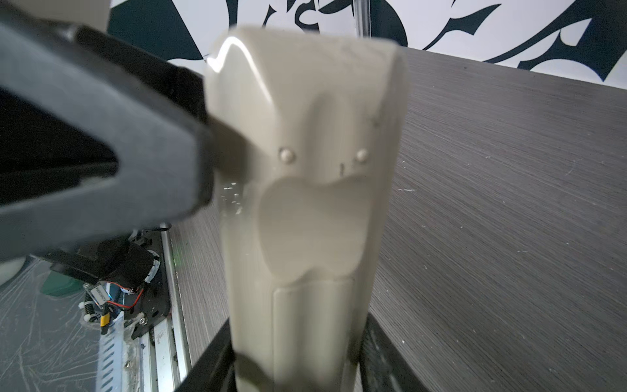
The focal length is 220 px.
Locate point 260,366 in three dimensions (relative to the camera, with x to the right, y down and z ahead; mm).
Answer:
(-12, 49, 68)

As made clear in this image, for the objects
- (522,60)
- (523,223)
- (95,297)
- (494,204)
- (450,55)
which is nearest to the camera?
(523,223)

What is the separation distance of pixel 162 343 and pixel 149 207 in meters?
0.366

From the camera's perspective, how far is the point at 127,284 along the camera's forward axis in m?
0.347

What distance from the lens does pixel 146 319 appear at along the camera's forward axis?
0.329 metres

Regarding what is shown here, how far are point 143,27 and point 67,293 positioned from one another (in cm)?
52.3

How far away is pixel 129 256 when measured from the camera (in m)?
0.348

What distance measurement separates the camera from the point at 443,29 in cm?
51.8

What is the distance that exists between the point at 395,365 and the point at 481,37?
2.143 ft

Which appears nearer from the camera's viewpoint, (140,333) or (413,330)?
(413,330)

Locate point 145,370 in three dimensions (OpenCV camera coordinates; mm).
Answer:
(-208, 218, 296)

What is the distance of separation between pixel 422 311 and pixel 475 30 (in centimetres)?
56.2

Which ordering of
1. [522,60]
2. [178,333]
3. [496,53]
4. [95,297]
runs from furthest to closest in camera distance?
[496,53]
[522,60]
[95,297]
[178,333]

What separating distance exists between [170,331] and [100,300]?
0.126 m

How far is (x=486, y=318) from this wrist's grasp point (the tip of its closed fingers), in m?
0.238

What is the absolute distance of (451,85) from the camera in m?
0.444

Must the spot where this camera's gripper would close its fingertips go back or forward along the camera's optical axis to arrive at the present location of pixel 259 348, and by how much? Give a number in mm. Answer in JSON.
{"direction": "back", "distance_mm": 30}

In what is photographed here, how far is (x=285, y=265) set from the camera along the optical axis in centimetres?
5.5

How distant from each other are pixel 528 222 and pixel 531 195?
0.040 meters

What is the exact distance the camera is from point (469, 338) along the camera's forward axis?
217 millimetres

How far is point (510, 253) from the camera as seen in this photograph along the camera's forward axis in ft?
0.814

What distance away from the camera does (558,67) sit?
0.393 m

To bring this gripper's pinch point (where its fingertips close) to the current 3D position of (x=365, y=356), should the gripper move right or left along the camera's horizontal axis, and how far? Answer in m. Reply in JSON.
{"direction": "right", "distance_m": 0.026}

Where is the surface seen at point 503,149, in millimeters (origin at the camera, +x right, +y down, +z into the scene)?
(304, -68, 325)

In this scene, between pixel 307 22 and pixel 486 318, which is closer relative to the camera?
pixel 486 318

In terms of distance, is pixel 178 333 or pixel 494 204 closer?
pixel 494 204

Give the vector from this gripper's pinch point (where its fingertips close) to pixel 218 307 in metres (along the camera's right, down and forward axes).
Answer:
(-0.116, 0.098, 0.225)
